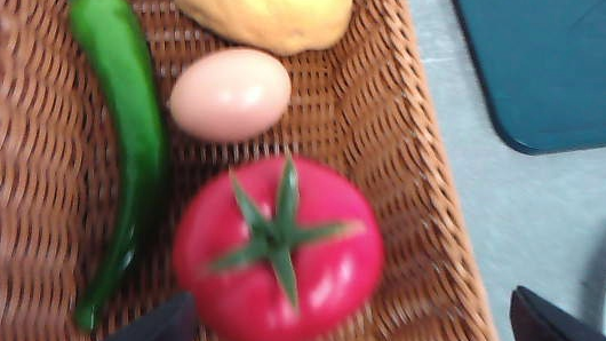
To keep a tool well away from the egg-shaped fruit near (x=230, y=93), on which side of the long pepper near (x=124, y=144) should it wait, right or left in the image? left
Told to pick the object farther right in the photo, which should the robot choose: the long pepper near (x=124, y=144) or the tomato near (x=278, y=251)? the tomato
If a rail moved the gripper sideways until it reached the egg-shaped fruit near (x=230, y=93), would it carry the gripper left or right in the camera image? left
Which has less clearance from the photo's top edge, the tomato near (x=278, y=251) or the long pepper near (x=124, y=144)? the long pepper
